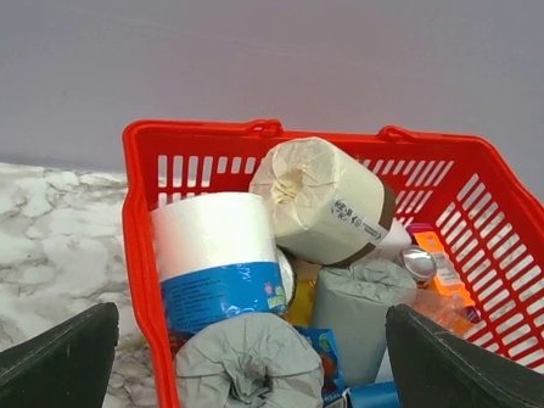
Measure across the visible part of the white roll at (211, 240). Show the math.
Actual size: about 10.1 cm
Edge pixels: (203, 196), (227, 317)
Apparent size = sqrt((227 - 203)^2 + (317 - 196)^2) = 123 px
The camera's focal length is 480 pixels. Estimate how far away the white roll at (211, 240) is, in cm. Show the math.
Distance from the camera = focal length * actual size / apparent size = 480 * 10.1 / 123 = 39.4 cm
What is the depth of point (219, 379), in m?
0.34
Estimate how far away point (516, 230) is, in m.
0.55
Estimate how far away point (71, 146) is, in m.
0.68
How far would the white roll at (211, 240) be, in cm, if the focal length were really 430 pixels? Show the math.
Distance from the camera = focal length * actual size / apparent size = 430 * 10.1 / 123 = 35.3 cm
